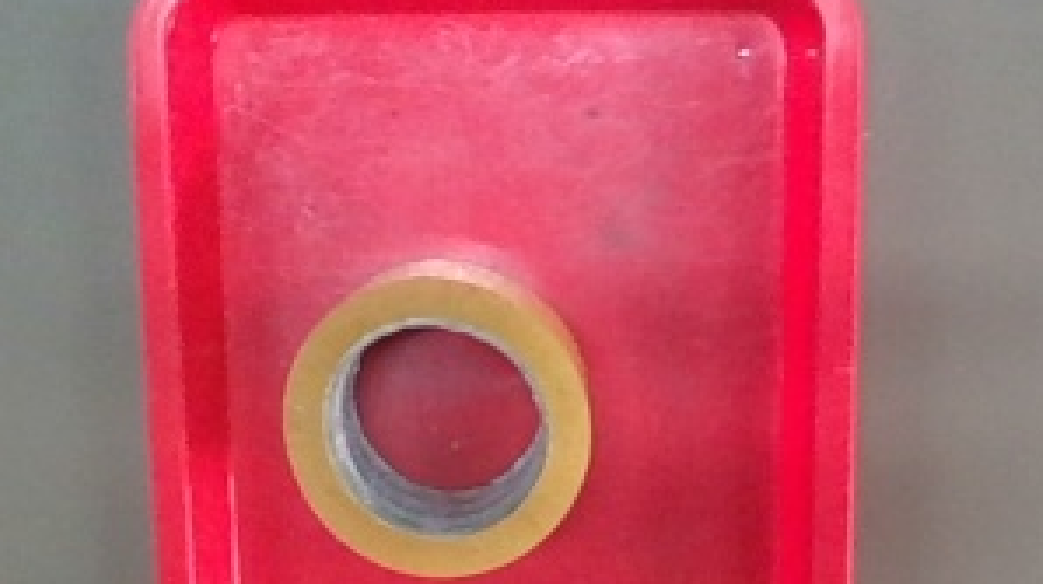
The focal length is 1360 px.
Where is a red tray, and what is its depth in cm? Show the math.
Pixel: (603, 138)
Endpoints: (148, 374), (852, 374)
Size in the image = 852 - 148 = 704 px
True size ~ 26.4 cm
Distance from the camera = focal length * true size / size in the image = 1360 * 26.4 / 704 = 51.0 cm
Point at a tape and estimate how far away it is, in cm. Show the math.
Pixel: (414, 526)
Endpoints: (437, 260), (437, 575)
Size in the image = 575 - 260 = 315 px
True size ~ 11.5 cm
Distance from the camera = focal length * true size / size in the image = 1360 * 11.5 / 315 = 49.7 cm
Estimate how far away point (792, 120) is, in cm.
51.6
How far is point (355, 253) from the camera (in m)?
0.528
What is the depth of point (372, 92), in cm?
51.9
